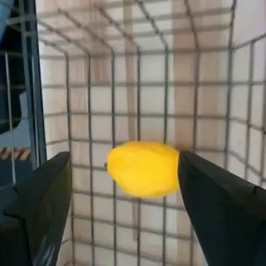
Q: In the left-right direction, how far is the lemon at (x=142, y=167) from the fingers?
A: Estimate: 22 millimetres right.
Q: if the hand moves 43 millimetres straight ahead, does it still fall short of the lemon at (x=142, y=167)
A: yes
